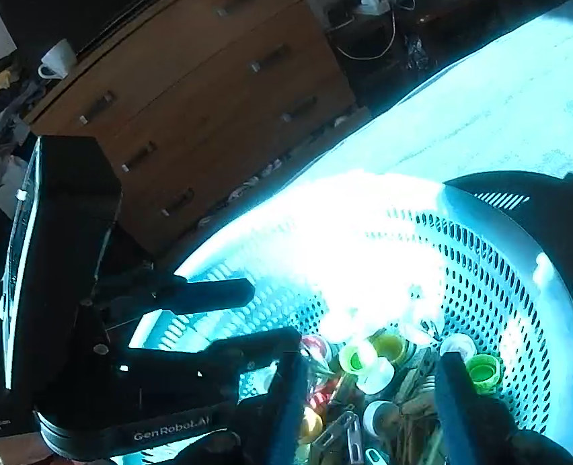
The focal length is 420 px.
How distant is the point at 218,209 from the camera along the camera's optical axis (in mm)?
1249

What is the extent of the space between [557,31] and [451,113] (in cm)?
28.8

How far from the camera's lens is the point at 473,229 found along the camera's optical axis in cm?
27.2

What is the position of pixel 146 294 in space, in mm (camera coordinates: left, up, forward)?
(79, -33, 220)

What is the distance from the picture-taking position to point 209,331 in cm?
38.8

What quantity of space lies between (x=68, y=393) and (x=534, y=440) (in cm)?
15.1

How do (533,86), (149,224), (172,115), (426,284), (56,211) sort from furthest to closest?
1. (149,224)
2. (172,115)
3. (533,86)
4. (426,284)
5. (56,211)

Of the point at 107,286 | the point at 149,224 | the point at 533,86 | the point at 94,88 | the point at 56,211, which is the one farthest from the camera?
the point at 149,224

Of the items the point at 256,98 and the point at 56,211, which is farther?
the point at 256,98

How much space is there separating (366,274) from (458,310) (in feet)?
0.308

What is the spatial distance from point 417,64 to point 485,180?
0.902m

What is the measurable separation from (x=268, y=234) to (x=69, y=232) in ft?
0.912

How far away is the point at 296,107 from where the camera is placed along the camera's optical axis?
1.170 m

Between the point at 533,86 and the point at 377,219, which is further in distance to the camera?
the point at 533,86

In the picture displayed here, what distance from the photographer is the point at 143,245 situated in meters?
1.214

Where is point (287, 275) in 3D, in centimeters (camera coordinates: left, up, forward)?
(-0.1, -4.2, 40.4)

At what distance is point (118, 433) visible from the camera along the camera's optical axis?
130mm

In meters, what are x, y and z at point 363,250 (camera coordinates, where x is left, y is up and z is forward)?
(-0.070, -0.016, 0.370)

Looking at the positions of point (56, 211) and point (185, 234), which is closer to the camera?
point (56, 211)

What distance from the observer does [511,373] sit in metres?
0.256

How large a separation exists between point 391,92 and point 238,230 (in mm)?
1042

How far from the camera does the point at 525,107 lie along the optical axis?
0.456 m

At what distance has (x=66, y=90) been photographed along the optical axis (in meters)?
0.916
